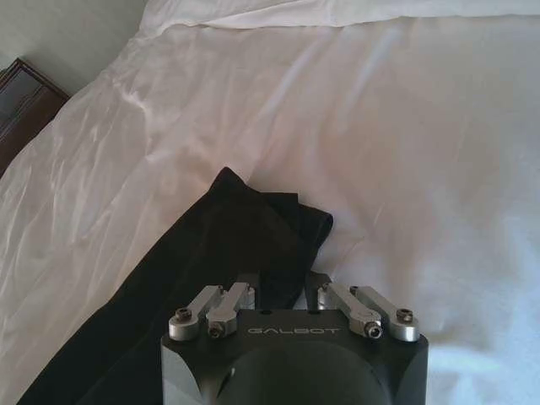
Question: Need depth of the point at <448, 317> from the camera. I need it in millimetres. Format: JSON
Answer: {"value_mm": 180}

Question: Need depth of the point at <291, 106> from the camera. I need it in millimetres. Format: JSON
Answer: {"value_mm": 363}

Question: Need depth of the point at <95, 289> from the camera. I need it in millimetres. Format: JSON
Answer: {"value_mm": 402}

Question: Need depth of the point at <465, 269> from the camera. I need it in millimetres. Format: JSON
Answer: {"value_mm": 185}

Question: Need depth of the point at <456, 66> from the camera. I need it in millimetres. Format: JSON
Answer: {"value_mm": 257}

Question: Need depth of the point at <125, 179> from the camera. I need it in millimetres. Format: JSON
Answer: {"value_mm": 537}

